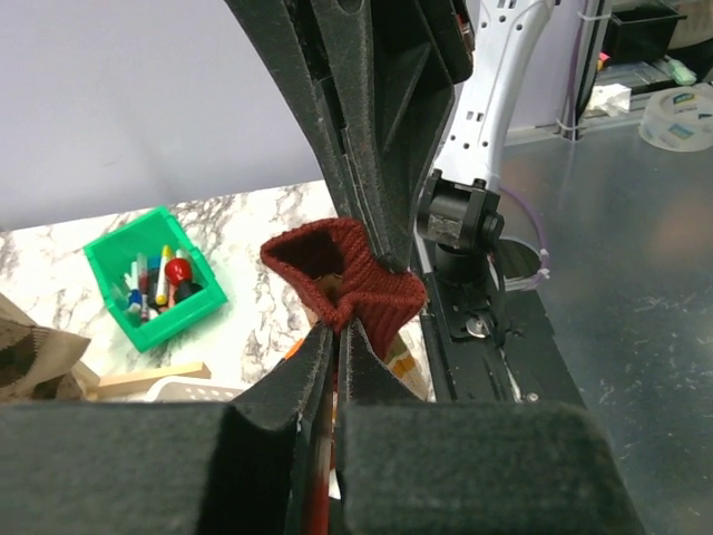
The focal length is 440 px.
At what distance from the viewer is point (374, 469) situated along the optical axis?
0.099 feet

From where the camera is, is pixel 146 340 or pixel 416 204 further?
pixel 146 340

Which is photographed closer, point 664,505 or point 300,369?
point 300,369

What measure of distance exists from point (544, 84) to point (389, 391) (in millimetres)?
756

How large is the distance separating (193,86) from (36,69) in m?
0.216

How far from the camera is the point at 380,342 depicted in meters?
0.150

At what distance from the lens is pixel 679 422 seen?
1.336ft

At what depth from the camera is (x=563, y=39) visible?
64.9 cm

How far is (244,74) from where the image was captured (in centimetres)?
65.6

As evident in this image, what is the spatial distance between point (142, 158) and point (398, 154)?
72.0 cm

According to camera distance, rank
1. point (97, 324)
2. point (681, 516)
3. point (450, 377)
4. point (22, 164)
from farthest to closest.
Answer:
point (22, 164), point (97, 324), point (450, 377), point (681, 516)

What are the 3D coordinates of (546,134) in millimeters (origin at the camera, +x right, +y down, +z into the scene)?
(320, -238, 744)

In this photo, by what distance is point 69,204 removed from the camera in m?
0.791

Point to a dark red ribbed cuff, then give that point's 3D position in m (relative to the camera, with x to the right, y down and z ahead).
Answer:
(348, 265), at (-0.004, -0.002, 0.146)

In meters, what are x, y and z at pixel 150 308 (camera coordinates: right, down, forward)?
(-0.275, 0.046, 0.571)

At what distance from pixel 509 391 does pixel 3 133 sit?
32.82 inches

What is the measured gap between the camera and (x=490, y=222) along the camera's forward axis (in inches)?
17.63

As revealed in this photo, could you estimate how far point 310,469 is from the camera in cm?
6.4
